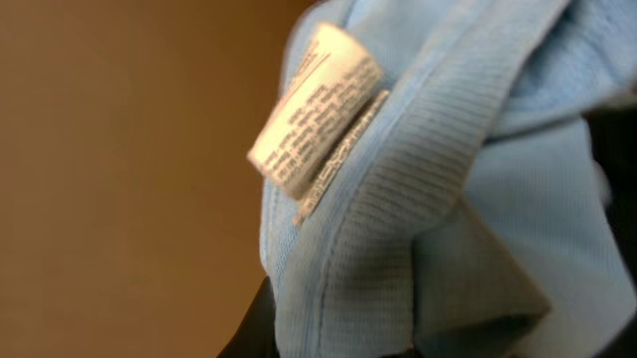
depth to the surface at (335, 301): 73 millimetres.
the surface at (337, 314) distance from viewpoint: 71 millimetres.
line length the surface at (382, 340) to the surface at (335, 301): 14 millimetres.
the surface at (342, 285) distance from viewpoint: 73 millimetres.
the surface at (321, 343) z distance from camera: 70 millimetres.
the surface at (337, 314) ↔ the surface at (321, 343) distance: 7 millimetres.
